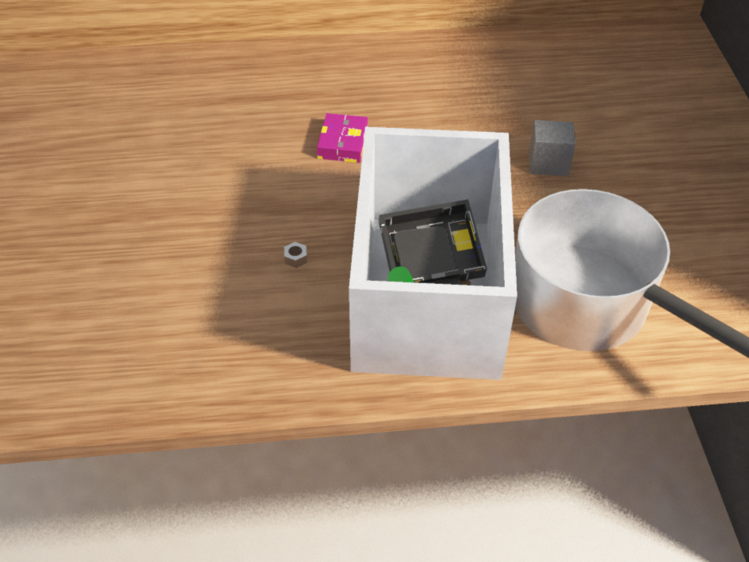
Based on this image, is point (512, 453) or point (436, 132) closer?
point (436, 132)

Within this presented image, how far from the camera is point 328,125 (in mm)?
1561

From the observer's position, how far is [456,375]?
125.7 centimetres

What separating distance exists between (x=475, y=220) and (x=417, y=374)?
297 millimetres

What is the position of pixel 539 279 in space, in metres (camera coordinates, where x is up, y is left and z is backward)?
(0.002, -0.214, -1.233)

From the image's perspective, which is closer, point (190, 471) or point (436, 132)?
point (436, 132)

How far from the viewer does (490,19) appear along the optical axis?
1.78 meters

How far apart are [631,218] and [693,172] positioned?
263mm

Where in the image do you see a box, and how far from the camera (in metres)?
[551,147], 1.479 metres

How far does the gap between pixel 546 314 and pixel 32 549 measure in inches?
44.51

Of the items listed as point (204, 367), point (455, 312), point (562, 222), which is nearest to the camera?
point (455, 312)

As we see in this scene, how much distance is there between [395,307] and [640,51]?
0.87m

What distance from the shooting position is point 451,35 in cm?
177.4

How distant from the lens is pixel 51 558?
179.3 centimetres

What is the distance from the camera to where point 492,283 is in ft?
4.28

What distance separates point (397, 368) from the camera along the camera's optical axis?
1.25m

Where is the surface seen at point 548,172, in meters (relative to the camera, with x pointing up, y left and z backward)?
(0.173, -0.278, -1.516)

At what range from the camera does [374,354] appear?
1.23 meters
